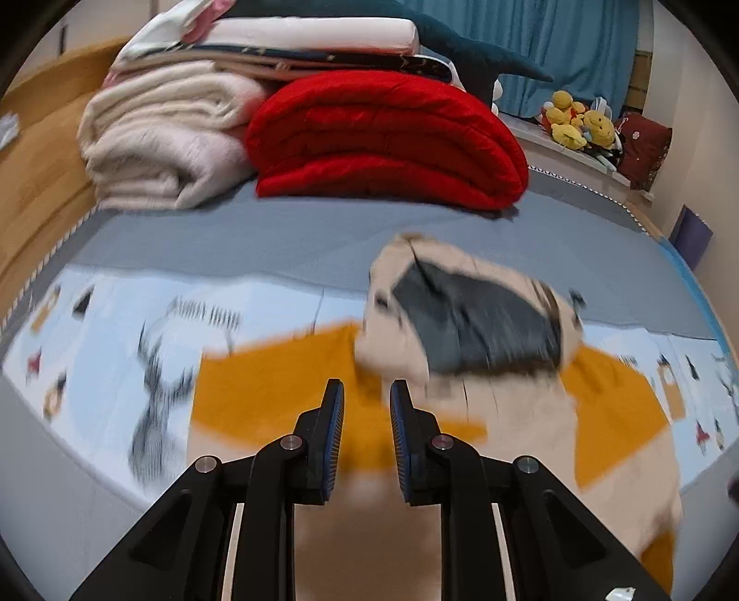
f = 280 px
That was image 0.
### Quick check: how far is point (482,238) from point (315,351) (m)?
0.363 metres.

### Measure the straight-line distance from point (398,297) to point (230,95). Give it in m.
0.517 metres.

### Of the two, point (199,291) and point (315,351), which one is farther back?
Point (199,291).

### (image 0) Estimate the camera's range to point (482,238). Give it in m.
0.469 metres.

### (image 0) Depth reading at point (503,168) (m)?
0.429 metres.

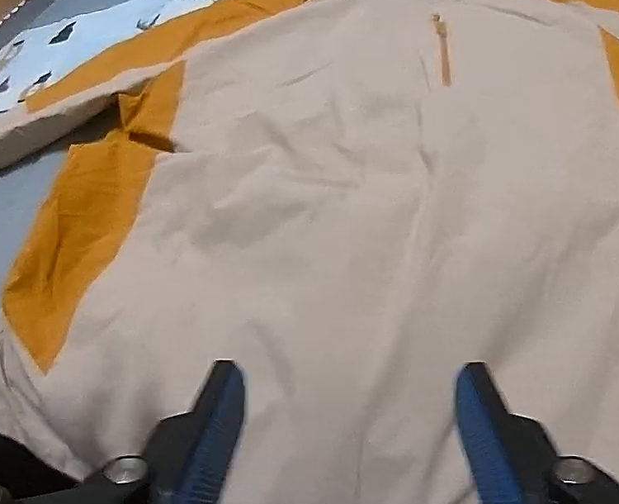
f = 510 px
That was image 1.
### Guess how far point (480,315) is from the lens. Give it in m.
0.273 metres.

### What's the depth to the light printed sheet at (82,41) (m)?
0.762 metres.

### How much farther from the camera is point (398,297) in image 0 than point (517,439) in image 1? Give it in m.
0.226 metres.

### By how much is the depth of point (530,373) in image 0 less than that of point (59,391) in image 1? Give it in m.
0.066 metres.

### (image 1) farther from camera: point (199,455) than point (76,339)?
No.

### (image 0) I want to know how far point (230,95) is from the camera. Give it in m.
0.389 metres.

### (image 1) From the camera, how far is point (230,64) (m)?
0.526 metres.

